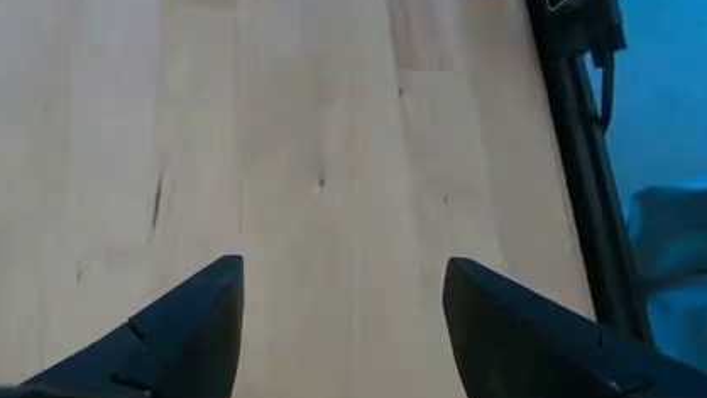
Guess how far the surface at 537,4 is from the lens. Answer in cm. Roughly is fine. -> The camera is 37 cm from the surface at 537,4.
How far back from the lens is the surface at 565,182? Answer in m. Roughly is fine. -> Its depth is about 0.33 m.
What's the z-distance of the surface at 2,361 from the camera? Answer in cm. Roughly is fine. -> That's 24 cm.
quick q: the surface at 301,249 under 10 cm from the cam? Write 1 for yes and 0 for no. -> 0
